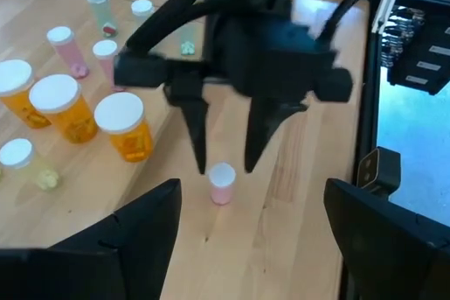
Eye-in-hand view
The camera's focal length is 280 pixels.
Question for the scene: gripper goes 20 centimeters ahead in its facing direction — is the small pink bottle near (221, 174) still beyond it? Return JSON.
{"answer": false}
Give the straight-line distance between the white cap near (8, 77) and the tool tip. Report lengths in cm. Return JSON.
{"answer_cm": 30.2}
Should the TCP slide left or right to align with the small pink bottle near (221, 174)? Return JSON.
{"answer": "left"}
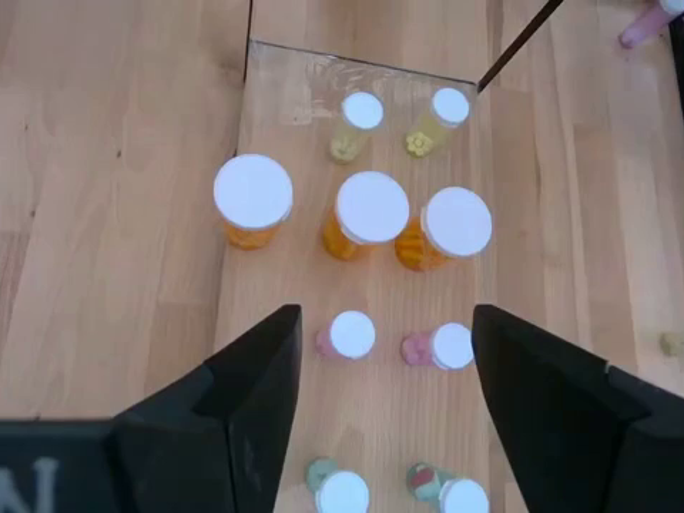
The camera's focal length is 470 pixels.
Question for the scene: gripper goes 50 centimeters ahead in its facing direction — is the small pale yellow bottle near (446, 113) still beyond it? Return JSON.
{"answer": false}
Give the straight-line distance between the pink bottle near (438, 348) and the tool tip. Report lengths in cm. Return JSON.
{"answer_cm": 17.3}
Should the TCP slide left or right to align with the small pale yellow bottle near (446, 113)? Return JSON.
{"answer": "right"}
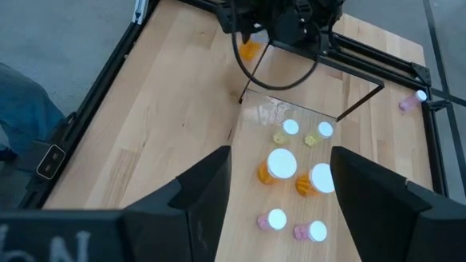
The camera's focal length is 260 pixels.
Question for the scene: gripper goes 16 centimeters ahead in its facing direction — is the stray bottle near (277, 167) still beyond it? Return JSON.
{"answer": true}
